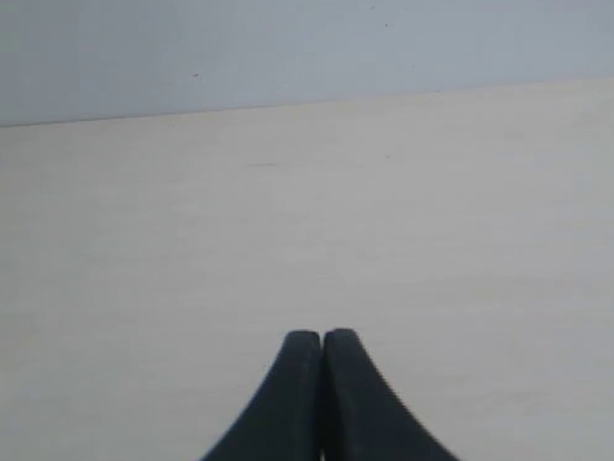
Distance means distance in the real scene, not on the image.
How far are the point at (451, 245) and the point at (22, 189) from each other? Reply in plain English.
They're about 0.396 m apart.
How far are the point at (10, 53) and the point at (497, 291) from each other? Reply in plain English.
They're about 0.558 m apart.
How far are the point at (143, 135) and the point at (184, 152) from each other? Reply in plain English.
They're about 0.070 m apart.
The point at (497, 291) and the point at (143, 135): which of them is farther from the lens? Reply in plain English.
the point at (143, 135)
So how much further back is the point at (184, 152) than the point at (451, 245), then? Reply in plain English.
Roughly 0.162 m farther from the camera.
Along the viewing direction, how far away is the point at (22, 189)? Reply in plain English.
The camera is 0.575 m from the point at (22, 189).
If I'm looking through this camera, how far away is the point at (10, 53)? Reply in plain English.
Depth: 0.654 m.
